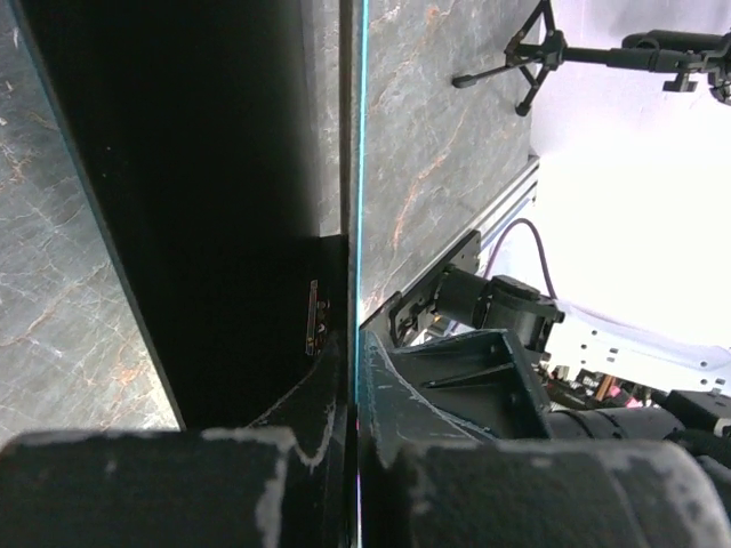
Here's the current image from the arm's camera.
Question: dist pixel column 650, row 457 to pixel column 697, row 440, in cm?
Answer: roughly 32.2 centimetres

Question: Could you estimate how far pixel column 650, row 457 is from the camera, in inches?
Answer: roughly 1.3 inches

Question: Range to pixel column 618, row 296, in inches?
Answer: roughly 32.7 inches

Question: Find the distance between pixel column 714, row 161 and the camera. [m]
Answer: roughly 0.634 metres

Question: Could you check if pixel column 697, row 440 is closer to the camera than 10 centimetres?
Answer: no

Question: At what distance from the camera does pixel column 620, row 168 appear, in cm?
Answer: roughly 71.2 centimetres

